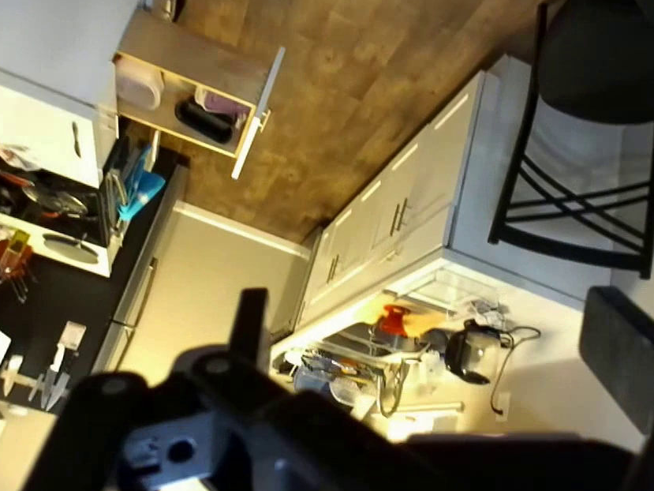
1. Tell me which of the point at <639, 301> and the black chair located at <603, 58> sits nearer to the lens.
the black chair located at <603, 58>
2. Using depth, how far is the black chair located at <603, 58> from the point at <41, 326>?
340 centimeters
3. Which of the point at <353, 152> or the point at <12, 65> is the shorter distance from the camera?
the point at <12, 65>
4. From the camera's point of view, is the point at <47, 97> or the point at <458, 427> farther away?
the point at <458, 427>
5. Report the depth value at the point at <41, 326>.
361 centimeters
